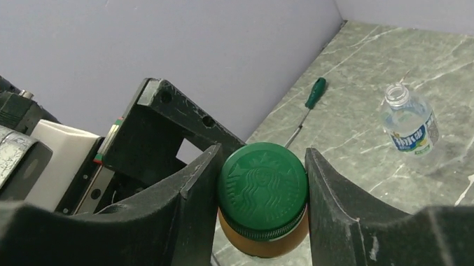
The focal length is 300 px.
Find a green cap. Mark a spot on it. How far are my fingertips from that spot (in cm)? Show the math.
Where the fingertips would meet: pixel (264, 153), depth ≈ 14.9 cm
Green cap: pixel (262, 179), depth ≈ 12.5 cm
Forward = object depth − fingertip depth = 12.5 − 14.9 = -2.4 cm
Right of the fingertips ≈ 0.0 cm
Down from the fingertips ≈ 0.8 cm
Total distance = √(forward² + right² + down²) = √((-2.4)² + 0.0² + 0.8²) = 2.5 cm
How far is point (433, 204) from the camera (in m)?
0.485
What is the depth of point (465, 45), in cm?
62.3
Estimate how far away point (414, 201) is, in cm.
50.3
